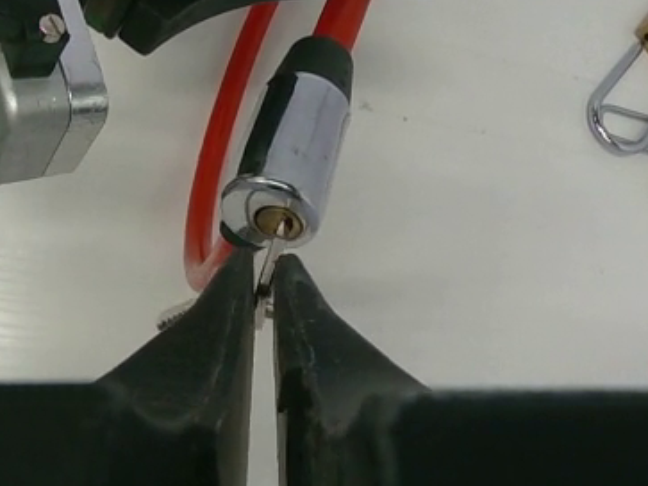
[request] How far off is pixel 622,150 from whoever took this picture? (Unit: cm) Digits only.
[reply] 43.8
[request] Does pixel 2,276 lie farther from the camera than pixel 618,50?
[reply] No
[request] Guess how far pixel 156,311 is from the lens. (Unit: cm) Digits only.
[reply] 32.5
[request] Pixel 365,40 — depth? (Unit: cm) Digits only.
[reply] 38.2
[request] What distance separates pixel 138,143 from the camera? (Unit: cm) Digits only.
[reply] 32.8
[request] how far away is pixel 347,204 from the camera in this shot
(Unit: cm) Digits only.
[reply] 36.9
